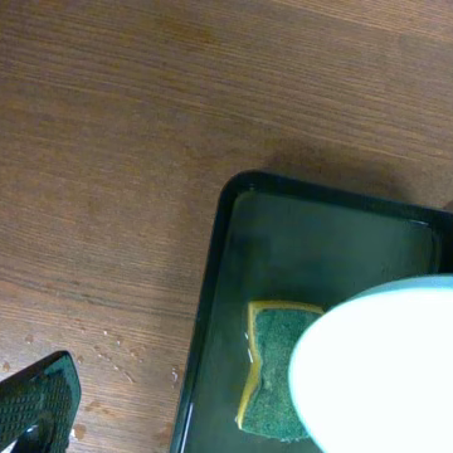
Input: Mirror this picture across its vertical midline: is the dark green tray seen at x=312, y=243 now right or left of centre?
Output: left
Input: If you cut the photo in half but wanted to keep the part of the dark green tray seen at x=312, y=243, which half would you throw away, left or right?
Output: left
